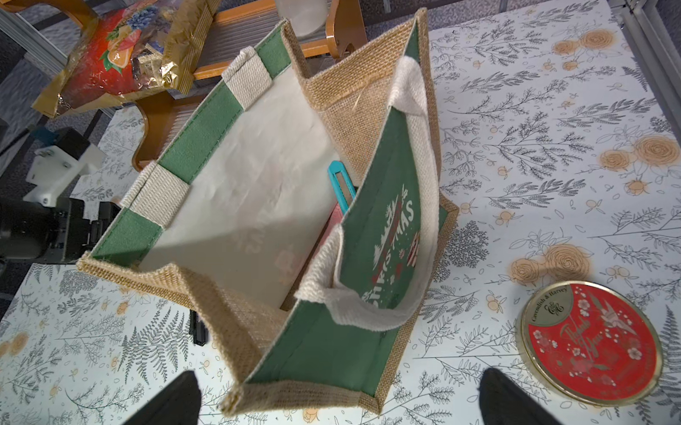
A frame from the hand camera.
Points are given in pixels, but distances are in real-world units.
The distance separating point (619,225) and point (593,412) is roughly 190 mm.
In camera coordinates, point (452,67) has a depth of 503 mm.
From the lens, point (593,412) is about 260 mm away.
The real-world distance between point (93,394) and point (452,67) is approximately 742 mm.
